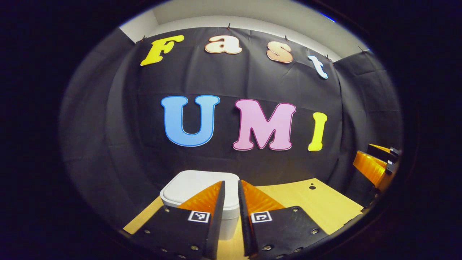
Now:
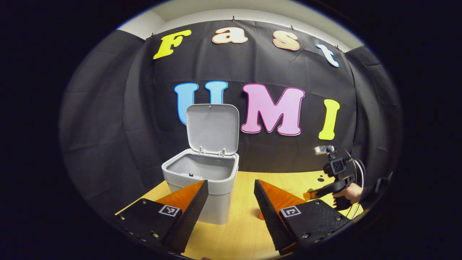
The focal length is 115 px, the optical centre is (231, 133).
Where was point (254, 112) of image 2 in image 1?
[247, 129]
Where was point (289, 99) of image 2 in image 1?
[281, 115]
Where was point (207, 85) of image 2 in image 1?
[197, 99]
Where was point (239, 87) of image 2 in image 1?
[231, 102]
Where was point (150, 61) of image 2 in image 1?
[137, 67]
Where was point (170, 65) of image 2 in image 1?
[158, 74]
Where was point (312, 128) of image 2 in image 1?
[302, 141]
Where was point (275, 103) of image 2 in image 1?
[267, 119]
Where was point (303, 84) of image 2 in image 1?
[293, 98]
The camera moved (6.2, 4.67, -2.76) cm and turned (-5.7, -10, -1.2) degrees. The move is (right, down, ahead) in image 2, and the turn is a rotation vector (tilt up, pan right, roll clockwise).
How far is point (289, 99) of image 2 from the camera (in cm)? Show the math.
In image 1: (281, 115)
Lens distortion: too large to triangulate
Depth by eye ~ 56.0 cm
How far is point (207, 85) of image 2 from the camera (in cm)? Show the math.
In image 1: (197, 99)
Lens distortion: too large to triangulate
Depth by eye ~ 60.2 cm
